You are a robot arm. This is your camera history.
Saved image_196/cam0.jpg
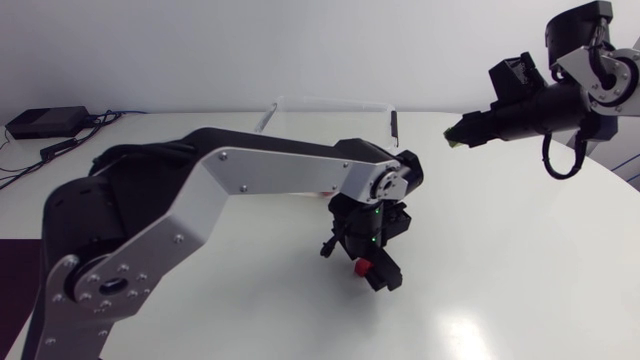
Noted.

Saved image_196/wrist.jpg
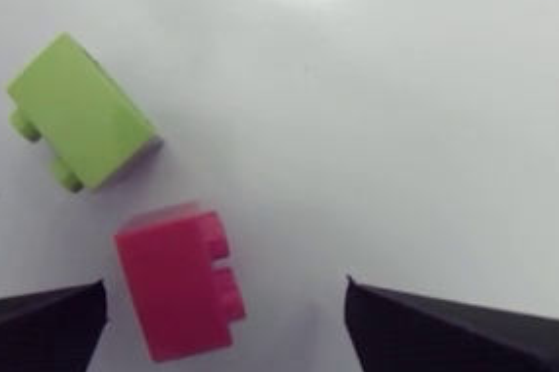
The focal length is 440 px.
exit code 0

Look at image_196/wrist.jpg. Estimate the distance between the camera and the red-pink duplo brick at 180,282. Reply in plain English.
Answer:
3.7 in, roughly.
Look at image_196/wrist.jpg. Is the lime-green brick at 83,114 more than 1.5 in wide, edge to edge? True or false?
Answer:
false
